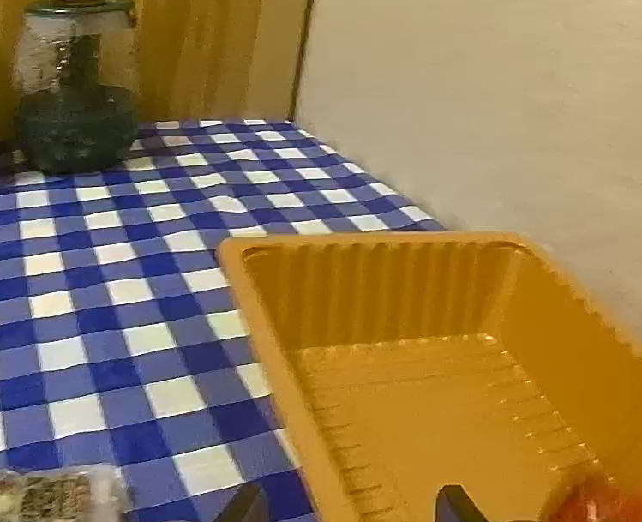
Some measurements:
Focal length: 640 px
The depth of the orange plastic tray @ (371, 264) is 0.384 metres.
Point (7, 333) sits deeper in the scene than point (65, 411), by 0.049 metres.
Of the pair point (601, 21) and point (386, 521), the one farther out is point (601, 21).
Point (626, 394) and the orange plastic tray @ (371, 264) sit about 0.167 metres from each other.
